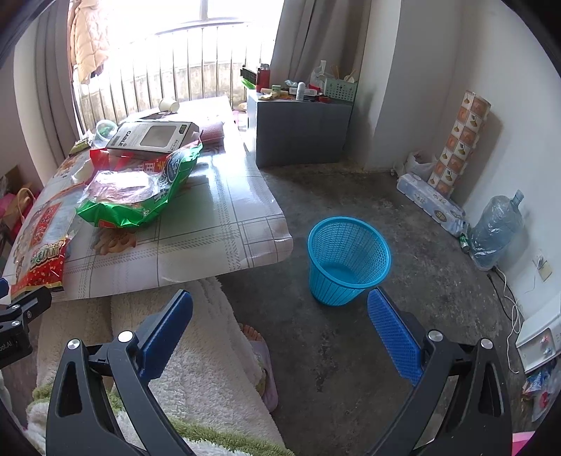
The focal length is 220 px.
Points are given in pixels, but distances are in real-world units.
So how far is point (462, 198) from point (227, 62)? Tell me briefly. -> About 240.7 centimetres apart.
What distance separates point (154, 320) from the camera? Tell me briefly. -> 7.8 centimetres or so.
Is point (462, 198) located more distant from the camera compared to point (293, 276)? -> yes
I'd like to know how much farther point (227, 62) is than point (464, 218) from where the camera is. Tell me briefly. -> 71.4 centimetres farther.
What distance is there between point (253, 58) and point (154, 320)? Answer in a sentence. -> I get 244.8 centimetres.
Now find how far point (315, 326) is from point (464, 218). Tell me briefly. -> Around 112.7 centimetres, point to point.
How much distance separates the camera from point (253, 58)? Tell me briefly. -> About 168.7 centimetres from the camera.
